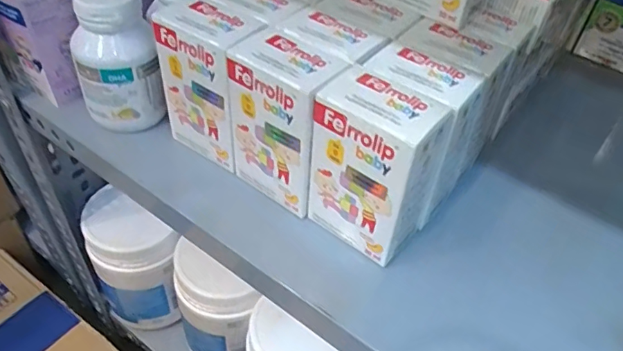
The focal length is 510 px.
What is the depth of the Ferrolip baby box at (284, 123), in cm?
29.2
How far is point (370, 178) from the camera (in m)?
0.25
